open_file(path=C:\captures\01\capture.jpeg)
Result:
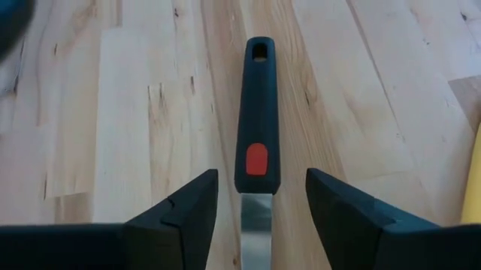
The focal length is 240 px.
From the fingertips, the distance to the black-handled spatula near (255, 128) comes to 44 mm.
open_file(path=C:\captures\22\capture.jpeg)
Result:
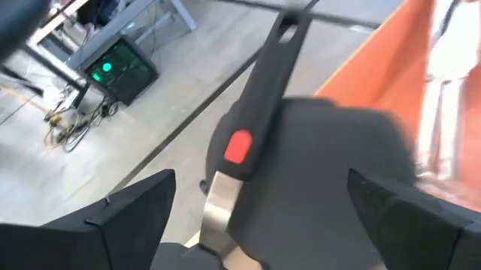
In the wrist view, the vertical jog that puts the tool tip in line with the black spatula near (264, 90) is 31 mm up.
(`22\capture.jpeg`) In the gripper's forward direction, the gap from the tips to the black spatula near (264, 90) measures 54 mm.
